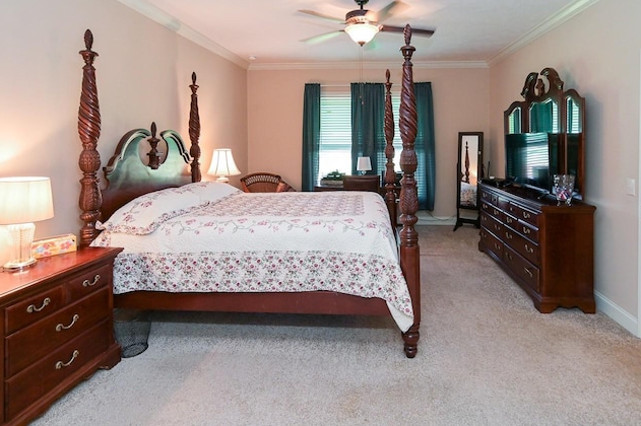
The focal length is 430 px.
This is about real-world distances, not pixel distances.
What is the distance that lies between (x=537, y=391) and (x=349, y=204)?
1903 mm

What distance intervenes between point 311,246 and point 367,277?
1.33 feet

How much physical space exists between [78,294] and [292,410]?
1331 millimetres

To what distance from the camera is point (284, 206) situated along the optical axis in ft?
11.9

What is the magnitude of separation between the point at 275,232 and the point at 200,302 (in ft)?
2.34

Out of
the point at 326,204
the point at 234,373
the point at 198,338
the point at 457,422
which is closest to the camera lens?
the point at 457,422

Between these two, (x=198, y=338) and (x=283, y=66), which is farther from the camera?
(x=283, y=66)

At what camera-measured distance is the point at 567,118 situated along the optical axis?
373 cm

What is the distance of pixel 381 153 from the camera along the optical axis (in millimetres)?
6954

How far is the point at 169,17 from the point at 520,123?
12.8 ft

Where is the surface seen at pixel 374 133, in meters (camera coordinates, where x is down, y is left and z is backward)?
(-1.27, -0.86, -6.88)

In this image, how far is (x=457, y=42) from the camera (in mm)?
5546

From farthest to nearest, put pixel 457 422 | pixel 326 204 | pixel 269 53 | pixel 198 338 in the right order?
pixel 269 53 → pixel 326 204 → pixel 198 338 → pixel 457 422

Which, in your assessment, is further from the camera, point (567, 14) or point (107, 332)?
point (567, 14)

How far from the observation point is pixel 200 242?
2.86 m

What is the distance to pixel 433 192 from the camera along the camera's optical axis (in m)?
6.97

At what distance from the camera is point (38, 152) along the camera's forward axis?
8.96ft

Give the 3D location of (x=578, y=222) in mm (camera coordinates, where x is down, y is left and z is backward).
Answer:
(77, -2048, -3421)

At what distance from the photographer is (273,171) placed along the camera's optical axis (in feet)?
23.4

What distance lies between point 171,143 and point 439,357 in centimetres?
311

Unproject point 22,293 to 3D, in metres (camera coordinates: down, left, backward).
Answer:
(0.37, 1.36, -1.98)

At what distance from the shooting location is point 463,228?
6.85m

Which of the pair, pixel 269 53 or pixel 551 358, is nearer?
pixel 551 358
